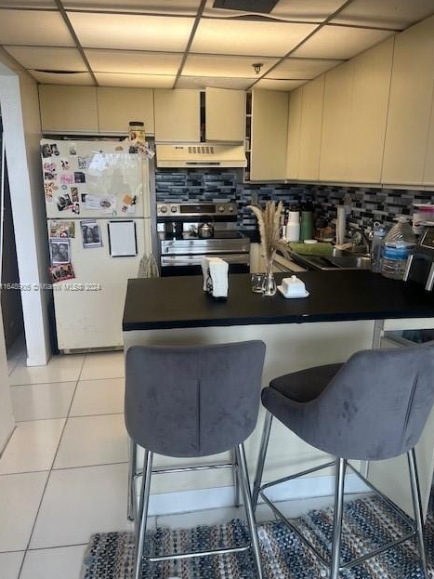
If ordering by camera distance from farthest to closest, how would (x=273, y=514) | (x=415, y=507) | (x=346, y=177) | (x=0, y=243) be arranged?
(x=0, y=243), (x=346, y=177), (x=273, y=514), (x=415, y=507)

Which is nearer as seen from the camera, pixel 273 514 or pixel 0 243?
pixel 273 514

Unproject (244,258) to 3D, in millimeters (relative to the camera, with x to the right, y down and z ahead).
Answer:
(252, -277, 3895)

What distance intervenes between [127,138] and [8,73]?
106cm

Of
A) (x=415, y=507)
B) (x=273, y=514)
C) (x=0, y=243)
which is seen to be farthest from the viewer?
(x=0, y=243)

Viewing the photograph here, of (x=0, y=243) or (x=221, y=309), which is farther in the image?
(x=0, y=243)

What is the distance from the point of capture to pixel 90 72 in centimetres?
313

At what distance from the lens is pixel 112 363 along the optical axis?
3411 mm

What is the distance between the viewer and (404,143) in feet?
7.30

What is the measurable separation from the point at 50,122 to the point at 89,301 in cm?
151

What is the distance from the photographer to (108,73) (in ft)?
10.3

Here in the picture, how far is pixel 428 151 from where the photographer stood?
2.05 m

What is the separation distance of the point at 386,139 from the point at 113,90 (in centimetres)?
231

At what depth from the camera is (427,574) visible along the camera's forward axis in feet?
5.25

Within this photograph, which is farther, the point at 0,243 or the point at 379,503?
the point at 0,243

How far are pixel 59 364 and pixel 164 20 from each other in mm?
2505

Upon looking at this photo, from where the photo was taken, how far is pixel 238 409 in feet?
4.38

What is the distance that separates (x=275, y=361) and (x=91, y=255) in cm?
209

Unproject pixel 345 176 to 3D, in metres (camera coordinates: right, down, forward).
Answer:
(0.84, -0.75, 2.83)

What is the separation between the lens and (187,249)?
3.80m

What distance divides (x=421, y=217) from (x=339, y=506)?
1.64m

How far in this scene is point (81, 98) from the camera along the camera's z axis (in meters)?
3.54

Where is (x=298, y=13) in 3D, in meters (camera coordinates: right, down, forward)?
(0.39, -1.30, 2.02)
